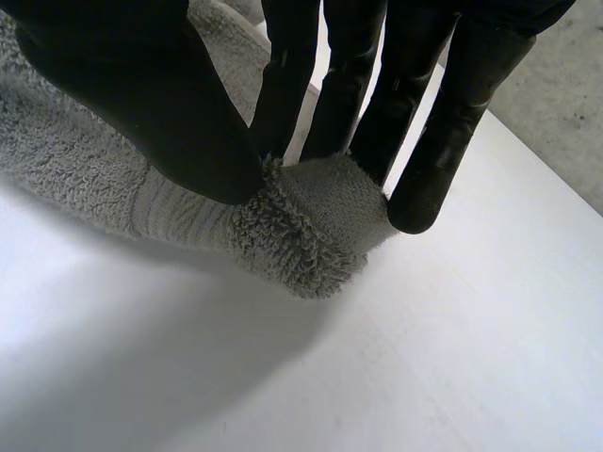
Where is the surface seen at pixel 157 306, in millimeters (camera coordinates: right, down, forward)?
(-59, 35, 157)

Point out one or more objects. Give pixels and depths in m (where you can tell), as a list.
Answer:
- table (424, 358): 0.209 m
- towel (311, 226)

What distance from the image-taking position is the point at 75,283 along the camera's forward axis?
5.81 inches

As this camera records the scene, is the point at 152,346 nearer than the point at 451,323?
Yes

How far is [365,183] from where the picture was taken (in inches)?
4.91

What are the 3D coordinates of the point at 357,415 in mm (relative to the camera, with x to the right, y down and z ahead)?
(27, 88, 168)

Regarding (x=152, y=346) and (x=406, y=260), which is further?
(x=406, y=260)

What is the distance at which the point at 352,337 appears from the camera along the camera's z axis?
0.19 metres

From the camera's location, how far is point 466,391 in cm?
20.9

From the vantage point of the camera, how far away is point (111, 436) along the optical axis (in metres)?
0.12

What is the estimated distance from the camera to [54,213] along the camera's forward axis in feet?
0.53

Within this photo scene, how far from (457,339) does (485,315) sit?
4.4 cm

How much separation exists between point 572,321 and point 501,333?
10.9 centimetres

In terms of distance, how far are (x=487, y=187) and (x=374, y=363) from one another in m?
0.30

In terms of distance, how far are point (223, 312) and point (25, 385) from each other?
75 mm

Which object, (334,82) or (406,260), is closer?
(334,82)

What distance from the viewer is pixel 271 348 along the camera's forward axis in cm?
16.9

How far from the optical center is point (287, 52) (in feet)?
0.45
